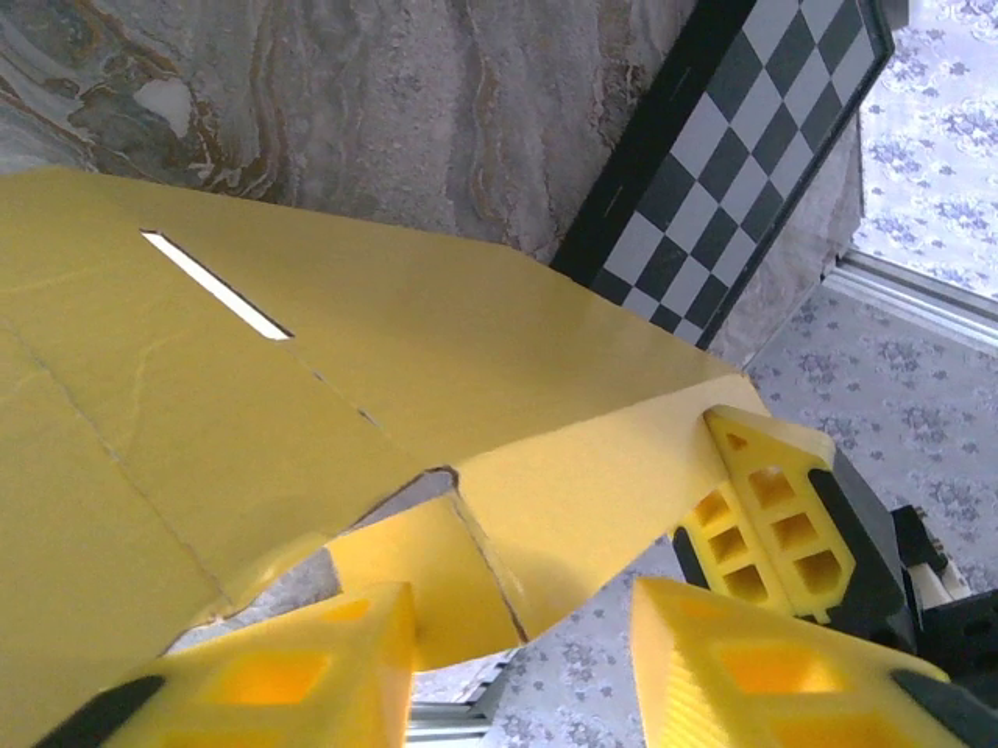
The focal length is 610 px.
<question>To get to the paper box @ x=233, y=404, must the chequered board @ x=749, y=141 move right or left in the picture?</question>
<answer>Left</answer>
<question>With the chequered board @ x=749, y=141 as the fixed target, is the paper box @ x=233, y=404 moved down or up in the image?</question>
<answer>Up</answer>
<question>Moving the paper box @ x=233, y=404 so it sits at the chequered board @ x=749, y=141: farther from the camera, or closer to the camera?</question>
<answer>Farther</answer>
